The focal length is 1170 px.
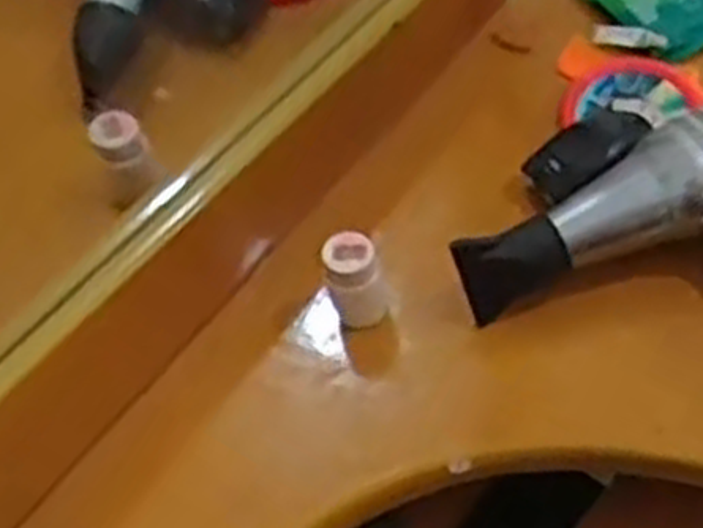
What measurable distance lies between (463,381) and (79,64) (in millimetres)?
380

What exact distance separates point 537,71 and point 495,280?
0.752ft

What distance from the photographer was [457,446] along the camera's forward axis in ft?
2.617

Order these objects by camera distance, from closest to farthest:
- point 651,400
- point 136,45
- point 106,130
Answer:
point 651,400 → point 106,130 → point 136,45

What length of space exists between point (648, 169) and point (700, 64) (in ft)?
0.572

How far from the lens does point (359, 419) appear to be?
31.61 inches

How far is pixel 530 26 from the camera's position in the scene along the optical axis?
0.948 meters

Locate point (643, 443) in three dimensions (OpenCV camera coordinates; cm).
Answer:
(19.6, 12.1, 76.9)

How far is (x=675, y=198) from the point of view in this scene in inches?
29.82

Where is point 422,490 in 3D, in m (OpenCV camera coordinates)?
(0.045, 0.146, 0.754)

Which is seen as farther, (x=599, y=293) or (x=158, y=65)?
(x=158, y=65)

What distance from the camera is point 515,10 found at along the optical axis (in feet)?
3.117

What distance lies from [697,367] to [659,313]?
0.146 ft

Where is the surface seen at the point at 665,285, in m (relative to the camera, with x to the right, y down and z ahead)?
(0.209, 0.013, 0.762)

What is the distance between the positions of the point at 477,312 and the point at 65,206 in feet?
1.006

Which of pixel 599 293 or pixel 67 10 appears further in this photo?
pixel 67 10

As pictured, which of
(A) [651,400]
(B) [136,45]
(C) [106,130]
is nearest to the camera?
(A) [651,400]

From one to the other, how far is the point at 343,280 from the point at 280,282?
0.261 ft

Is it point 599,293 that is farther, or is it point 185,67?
point 185,67

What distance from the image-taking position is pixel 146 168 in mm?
869

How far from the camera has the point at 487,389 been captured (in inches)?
31.00

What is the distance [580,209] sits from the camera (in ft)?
2.524

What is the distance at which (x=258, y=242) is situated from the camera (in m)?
0.824
